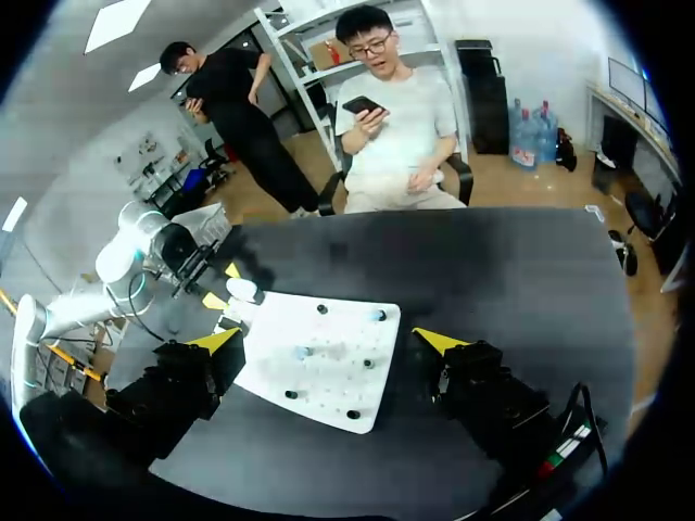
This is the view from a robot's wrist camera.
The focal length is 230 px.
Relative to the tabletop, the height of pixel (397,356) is 0.0 cm.
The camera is 25.7 cm above the tabletop.
